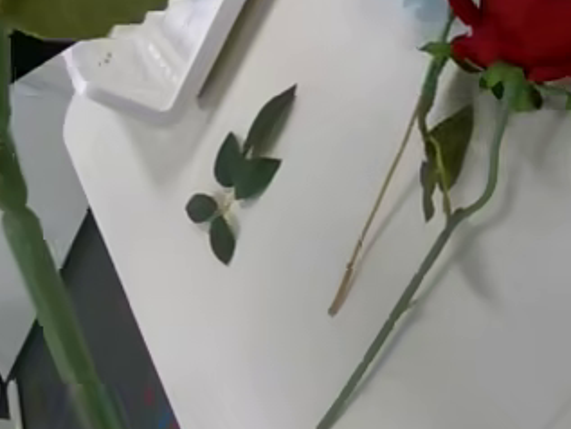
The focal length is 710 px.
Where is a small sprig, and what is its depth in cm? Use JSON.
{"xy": [247, 170], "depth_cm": 60.7}
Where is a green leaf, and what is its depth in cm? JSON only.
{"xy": [269, 121], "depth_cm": 60.0}
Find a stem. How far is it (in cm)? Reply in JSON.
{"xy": [458, 219], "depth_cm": 40.5}
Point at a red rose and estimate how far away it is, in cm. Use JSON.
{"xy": [535, 9], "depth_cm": 32.0}
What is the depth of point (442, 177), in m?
0.41
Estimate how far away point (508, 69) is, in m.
0.34
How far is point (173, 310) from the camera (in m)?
0.67
